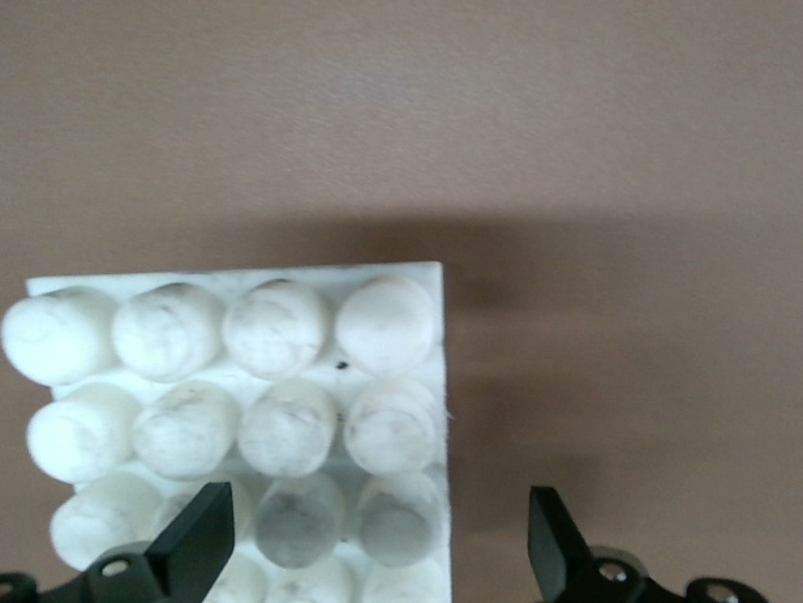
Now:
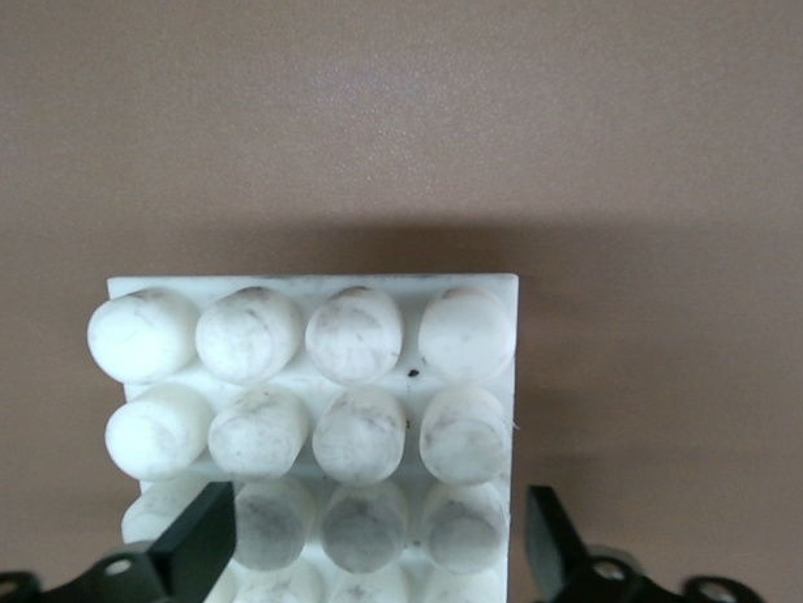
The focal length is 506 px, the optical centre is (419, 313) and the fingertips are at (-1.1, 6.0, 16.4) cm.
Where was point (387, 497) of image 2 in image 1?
[319, 491]
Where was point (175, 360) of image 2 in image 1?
[95, 359]
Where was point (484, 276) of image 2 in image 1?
[406, 264]
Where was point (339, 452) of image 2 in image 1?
[263, 446]
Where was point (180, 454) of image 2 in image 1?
[104, 455]
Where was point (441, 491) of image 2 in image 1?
[373, 483]
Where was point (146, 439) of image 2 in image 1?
[68, 440]
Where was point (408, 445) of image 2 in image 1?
[338, 438]
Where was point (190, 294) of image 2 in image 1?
[113, 292]
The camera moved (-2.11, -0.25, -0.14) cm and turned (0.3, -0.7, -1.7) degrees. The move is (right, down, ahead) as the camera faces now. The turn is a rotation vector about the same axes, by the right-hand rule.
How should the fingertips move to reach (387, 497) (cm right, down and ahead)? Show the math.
In image 1: (319, 491)
Lens distortion: small
Without the rotation = (319, 491) rotated by (-0.3, 0.7, 1.7) degrees = (320, 491)
Shift in x = 320 - 387 = -67 px
Pixels from centre = 320 - 419 = -99 px
Depth = (focal length * move right - pixels from centre * move ahead) / shift = (506 * (-2.11) - (-99) * (-0.14)) / (-67) = (-1067.66 - 13.86) / (-67) = -1081.52 / (-67) = 16.1 cm
Right of the camera = (x - centre x) * depth / focal length = (387 - 419) * 16.1 / 506 = -1.0 cm
Down from the camera = (y - centre y) * depth / focal length = (497 - 313) * 16.1 / 506 = 5.9 cm
From the fingertips = (right, down, depth) - fingertips = (-1.0, 5.9, 16.1) - (-1.1, 6.0, 16.4) = (0.1, -0.1, -0.3) cm
If I closed now, would that point be between the fingertips? yes
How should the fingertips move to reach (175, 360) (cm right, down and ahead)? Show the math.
In image 1: (95, 359)
Lens distortion: small
Without the rotation = (95, 359) rotated by (-0.3, 0.7, 1.7) degrees = (102, 352)
Shift in x = 102 - 175 = -73 px
Pixels from centre = 102 - 419 = -317 px
Depth = (focal length * move right - pixels from centre * move ahead) / shift = (506 * (-2.11) - (-317) * (-0.14)) / (-73) = (-1067.66 - 44.38) / (-73) = -1112.04 / (-73) = 15.2 cm
Right of the camera = (x - centre x) * depth / focal length = (175 - 419) * 15.2 / 506 = -7.3 cm
Down from the camera = (y - centre y) * depth / focal length = (360 - 313) * 15.2 / 506 = 1.4 cm
From the fingertips = (right, down, depth) - fingertips = (-7.3, 1.4, 15.2) - (-1.1, 6.0, 16.4) = (-6.2, -4.6, -1.2) cm
If I closed now, would that point be between the fingertips? no
